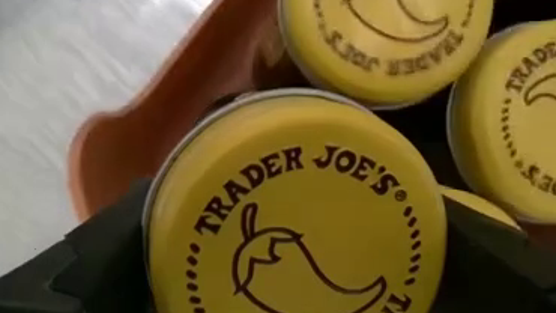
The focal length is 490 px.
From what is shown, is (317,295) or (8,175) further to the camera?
(8,175)

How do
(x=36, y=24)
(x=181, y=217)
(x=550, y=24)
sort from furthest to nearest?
(x=36, y=24), (x=550, y=24), (x=181, y=217)

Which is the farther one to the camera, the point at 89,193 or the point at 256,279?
the point at 89,193

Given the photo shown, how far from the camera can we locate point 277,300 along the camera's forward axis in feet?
0.263

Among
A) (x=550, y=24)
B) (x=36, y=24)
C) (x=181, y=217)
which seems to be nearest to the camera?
(x=181, y=217)

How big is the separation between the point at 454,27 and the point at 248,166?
6.9cm

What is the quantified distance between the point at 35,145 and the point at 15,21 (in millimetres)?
58

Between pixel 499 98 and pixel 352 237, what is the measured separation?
0.201ft

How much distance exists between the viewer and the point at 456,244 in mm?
83

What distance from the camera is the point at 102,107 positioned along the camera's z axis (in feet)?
0.711

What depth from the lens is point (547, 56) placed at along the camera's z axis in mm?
119

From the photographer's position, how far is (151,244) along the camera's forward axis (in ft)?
0.254

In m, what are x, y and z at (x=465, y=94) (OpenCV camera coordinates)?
(0.045, -0.016, 0.123)

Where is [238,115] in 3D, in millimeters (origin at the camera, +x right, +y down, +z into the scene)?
(-6, -7, 77)

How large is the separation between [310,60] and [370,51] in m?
0.014

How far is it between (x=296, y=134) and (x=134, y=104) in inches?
3.87

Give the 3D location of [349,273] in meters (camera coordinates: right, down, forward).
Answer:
(0.011, 0.019, 0.082)

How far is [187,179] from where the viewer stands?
0.074 metres

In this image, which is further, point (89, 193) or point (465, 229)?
point (89, 193)

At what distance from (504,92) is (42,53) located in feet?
0.622

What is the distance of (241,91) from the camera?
22.3 centimetres

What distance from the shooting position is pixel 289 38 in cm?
11.6

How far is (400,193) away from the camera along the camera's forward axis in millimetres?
81
